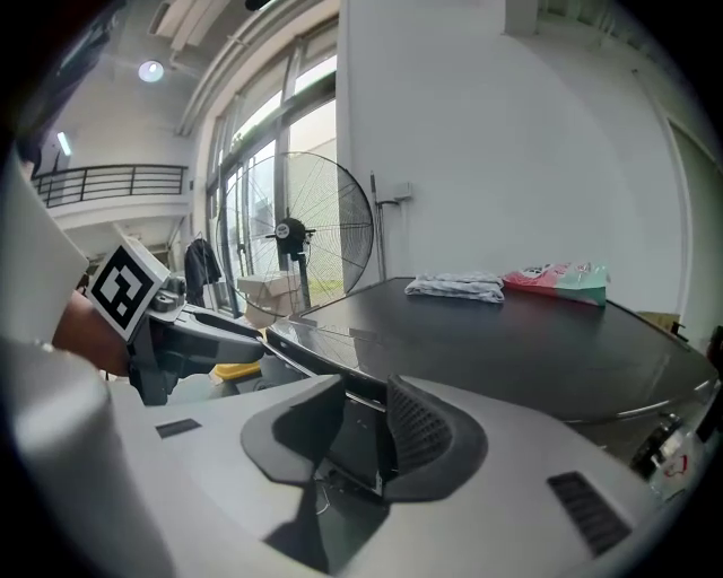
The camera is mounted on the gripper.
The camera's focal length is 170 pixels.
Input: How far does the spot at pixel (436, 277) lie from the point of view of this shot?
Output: Approximately 0.385 metres.
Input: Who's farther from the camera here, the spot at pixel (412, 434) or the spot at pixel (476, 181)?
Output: The spot at pixel (476, 181).
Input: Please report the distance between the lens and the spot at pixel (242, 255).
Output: Approximately 2.258 metres.
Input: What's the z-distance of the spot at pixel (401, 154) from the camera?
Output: Approximately 0.742 metres.
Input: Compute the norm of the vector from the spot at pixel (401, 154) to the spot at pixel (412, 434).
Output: Approximately 1.048 metres.
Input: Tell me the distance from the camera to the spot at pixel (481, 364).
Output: Approximately 0.114 metres.
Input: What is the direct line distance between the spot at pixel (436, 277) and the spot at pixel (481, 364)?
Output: Approximately 0.296 metres.
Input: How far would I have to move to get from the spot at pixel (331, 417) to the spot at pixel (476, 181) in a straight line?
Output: Approximately 0.959 metres.
